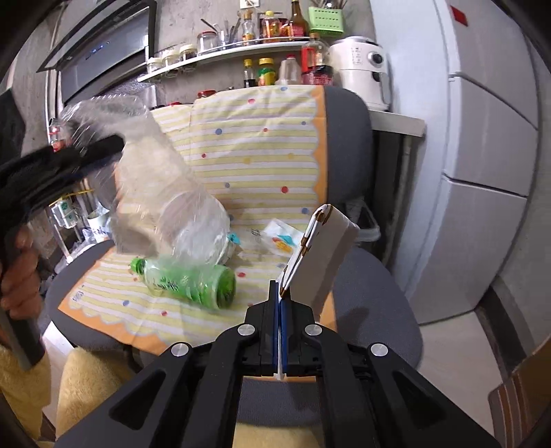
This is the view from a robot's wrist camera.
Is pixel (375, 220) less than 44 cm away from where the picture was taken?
No

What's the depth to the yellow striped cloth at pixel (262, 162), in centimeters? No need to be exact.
Approximately 42 cm

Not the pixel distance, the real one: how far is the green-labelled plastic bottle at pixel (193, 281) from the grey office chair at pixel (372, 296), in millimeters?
Approximately 277 mm

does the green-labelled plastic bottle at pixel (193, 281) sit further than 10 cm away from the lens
Yes

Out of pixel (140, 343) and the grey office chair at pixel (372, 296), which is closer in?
Pixel (140, 343)

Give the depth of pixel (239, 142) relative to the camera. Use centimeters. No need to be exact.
Approximately 41 cm

